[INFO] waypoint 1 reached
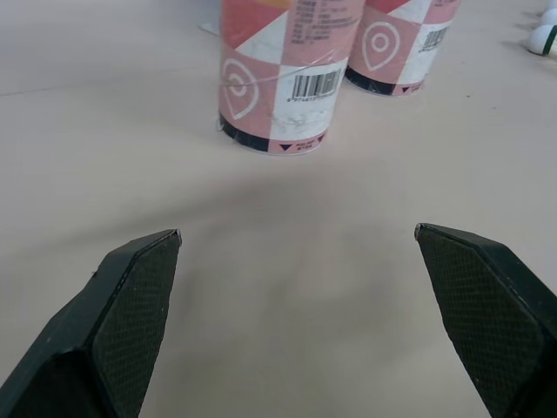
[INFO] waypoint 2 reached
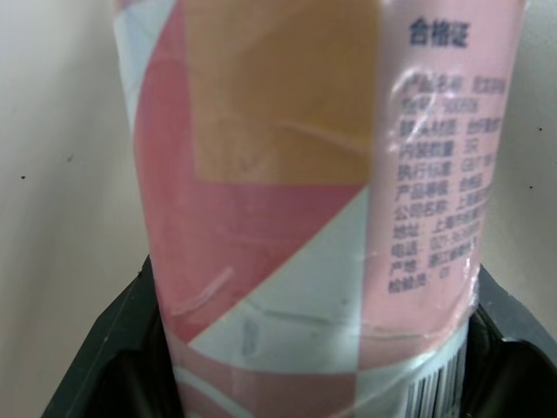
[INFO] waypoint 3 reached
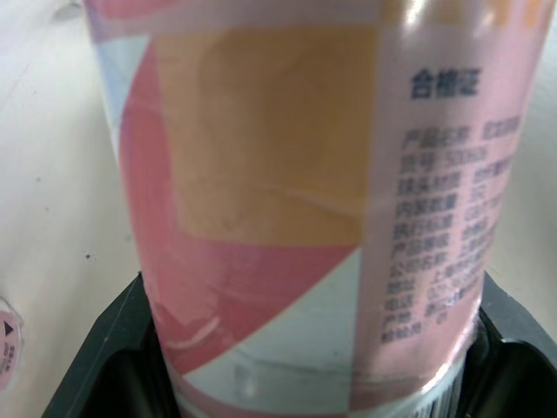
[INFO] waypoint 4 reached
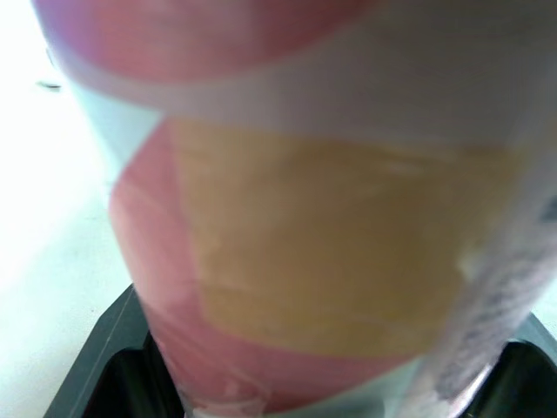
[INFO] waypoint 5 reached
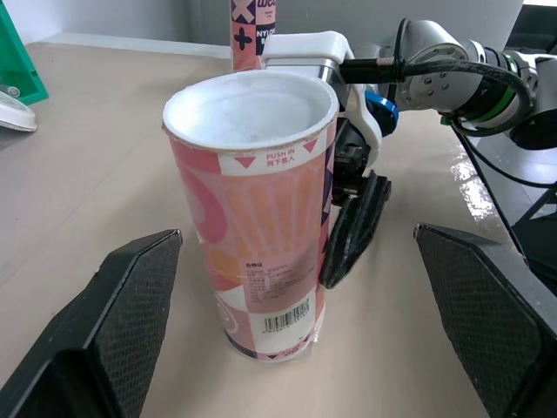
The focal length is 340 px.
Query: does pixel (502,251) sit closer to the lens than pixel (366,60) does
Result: yes
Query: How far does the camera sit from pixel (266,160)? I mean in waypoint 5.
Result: 11.1 cm
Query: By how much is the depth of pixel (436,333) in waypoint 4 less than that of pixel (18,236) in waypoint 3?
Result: 10.1 cm
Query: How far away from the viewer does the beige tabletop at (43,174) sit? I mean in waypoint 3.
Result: 18.1 cm
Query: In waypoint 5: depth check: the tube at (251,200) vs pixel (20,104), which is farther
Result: pixel (20,104)
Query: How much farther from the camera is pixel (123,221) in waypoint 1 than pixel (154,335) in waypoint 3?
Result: 6.5 cm
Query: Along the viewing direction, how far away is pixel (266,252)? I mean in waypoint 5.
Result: 13.8 cm
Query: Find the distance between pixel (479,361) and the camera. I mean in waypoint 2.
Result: 6.2 cm
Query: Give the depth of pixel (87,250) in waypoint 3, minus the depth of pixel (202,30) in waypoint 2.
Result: 10.4 cm
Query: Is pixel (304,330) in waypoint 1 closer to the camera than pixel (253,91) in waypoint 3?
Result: no
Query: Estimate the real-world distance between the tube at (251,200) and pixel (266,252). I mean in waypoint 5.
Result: 2.7 cm
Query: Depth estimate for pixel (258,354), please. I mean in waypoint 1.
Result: 10.1 cm
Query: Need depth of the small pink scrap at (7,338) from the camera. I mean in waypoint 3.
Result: 13.3 cm
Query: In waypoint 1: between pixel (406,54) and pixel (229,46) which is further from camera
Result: pixel (406,54)
